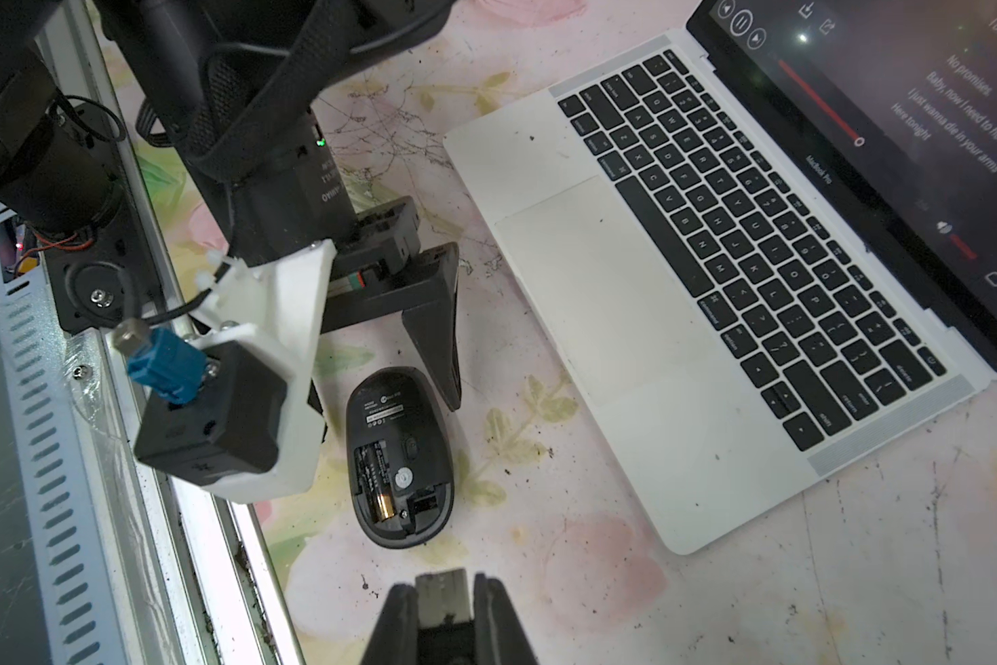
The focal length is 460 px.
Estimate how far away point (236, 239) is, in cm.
19.4
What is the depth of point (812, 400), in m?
0.27
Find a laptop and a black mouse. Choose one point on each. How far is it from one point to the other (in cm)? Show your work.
Laptop: at (789, 212), depth ≈ 30.4 cm
Black mouse: at (400, 454), depth ≈ 25.5 cm
Offset in the image plane ≈ 29.1 cm
Depth offset = 30.4 - 25.5 = 4.9 cm
Distance = sqrt(offset in the image plane^2 + depth offset^2) = sqrt(29.1^2 + 4.9^2) = 29.5 cm
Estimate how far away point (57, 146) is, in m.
0.31
